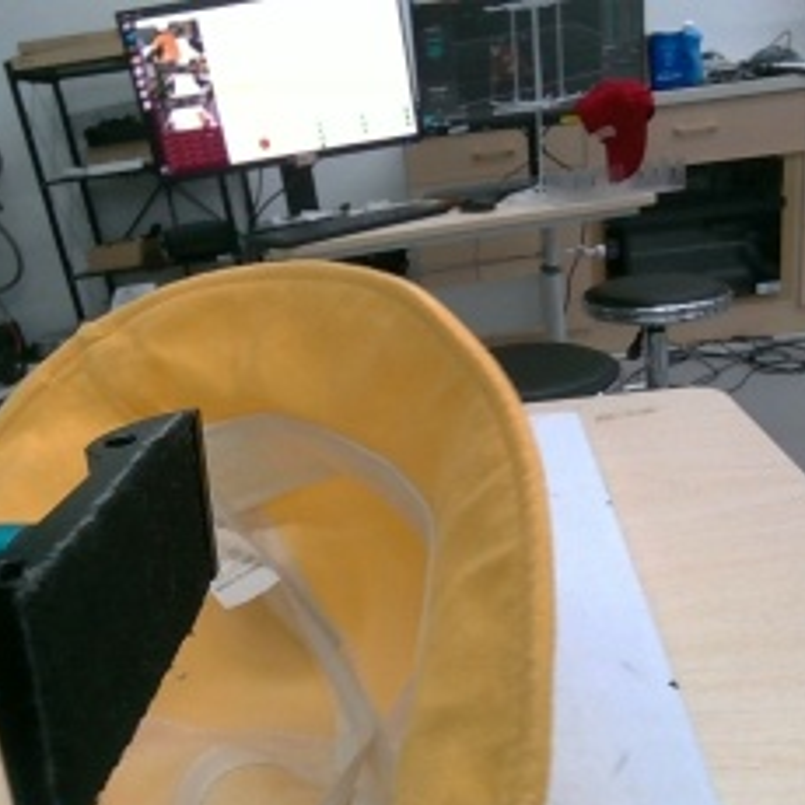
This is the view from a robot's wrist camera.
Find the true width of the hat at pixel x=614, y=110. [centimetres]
11.4 centimetres
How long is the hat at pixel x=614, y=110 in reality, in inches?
7.2 inches
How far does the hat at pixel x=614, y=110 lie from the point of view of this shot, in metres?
1.537 metres
